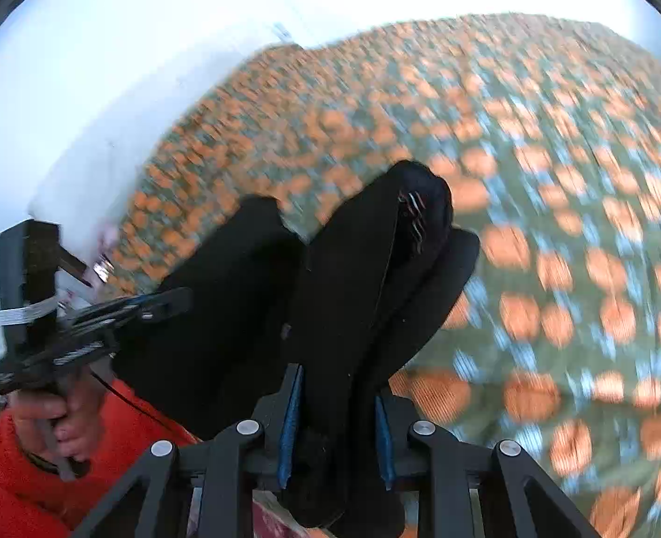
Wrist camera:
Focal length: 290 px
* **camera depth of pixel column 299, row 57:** 1.240 meters.
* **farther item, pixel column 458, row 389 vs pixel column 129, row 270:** Pixel column 129, row 270.
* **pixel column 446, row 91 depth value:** 0.467 meters.
